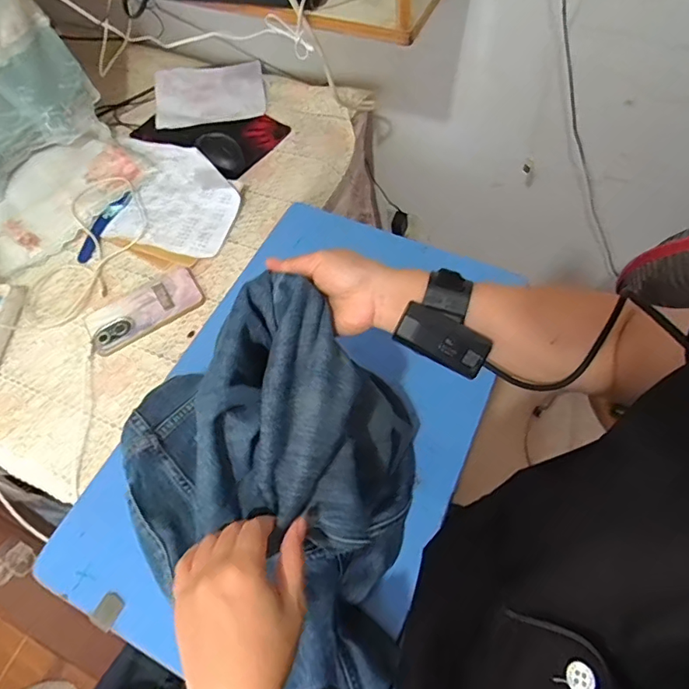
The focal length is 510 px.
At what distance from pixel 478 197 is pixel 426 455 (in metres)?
0.664

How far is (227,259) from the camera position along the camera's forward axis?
0.809 m

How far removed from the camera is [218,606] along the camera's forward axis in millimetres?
315

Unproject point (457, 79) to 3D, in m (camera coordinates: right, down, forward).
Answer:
(0.201, -0.471, 0.854)

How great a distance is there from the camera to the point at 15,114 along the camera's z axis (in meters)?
0.795

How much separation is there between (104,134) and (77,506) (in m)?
0.646

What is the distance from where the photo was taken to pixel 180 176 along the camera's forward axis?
878 mm

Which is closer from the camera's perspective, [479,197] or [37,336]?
[37,336]

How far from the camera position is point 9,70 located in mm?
753

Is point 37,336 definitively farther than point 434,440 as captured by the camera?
Yes

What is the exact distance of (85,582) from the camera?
1.958 ft

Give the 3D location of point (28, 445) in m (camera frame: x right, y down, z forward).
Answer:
(-0.411, 0.129, 0.697)

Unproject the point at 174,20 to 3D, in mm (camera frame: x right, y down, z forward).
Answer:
(-237, -455, 688)

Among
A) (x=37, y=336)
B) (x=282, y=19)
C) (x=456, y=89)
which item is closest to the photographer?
(x=282, y=19)

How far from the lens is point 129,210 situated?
2.838ft

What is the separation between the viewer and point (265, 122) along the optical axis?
958mm

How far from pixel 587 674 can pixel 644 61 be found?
2.579 feet

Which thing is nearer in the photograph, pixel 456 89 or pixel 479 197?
pixel 456 89

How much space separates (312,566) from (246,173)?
25.90 inches

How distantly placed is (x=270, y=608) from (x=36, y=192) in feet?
2.682

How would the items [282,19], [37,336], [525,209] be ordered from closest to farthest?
[282,19] < [37,336] < [525,209]

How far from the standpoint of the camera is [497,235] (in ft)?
3.723

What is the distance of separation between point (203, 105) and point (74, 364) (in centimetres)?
56.8
